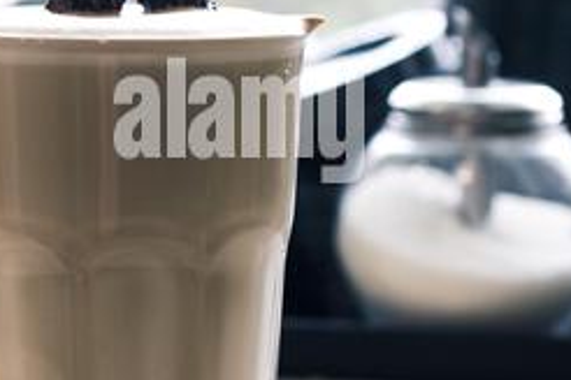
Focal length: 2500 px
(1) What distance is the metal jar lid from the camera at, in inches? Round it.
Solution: 35
